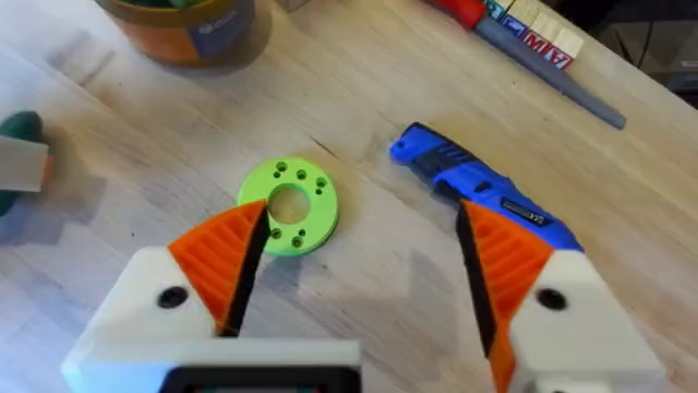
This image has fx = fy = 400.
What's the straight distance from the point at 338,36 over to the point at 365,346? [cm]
I get 31.1cm.

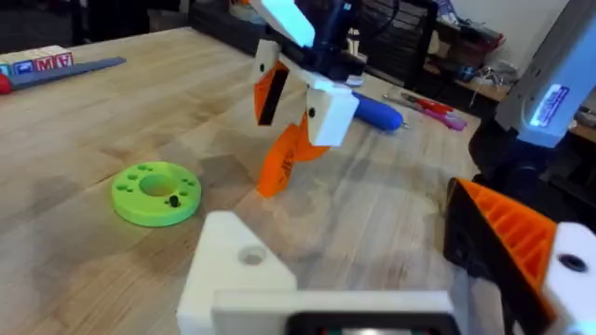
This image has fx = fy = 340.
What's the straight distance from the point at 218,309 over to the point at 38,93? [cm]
I get 53.1cm.

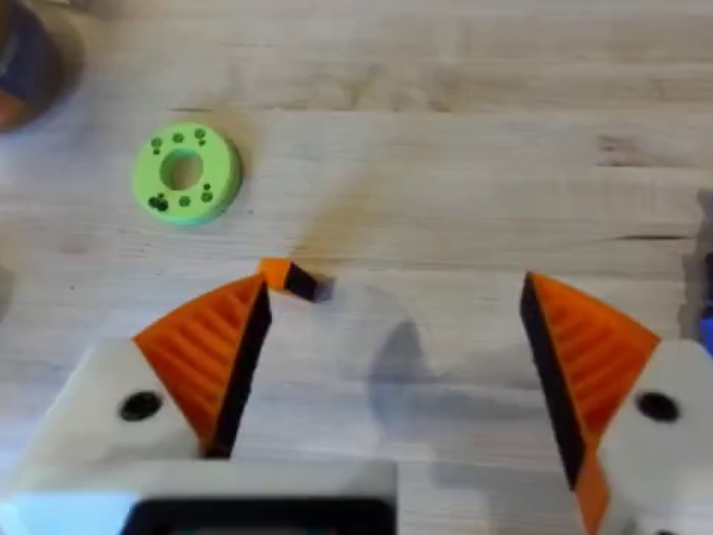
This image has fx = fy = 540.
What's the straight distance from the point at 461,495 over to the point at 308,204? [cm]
I get 25.8cm.

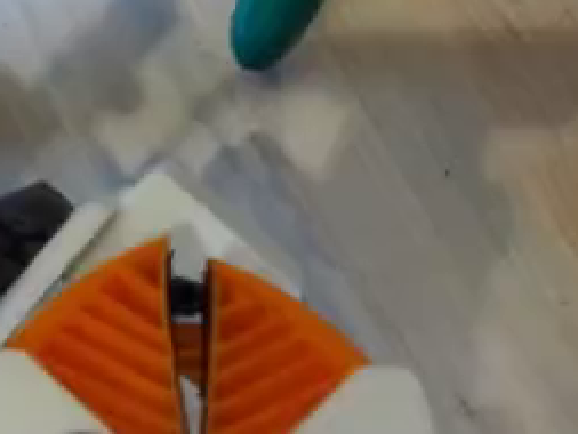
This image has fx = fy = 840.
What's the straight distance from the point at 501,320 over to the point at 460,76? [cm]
I get 11.1cm.

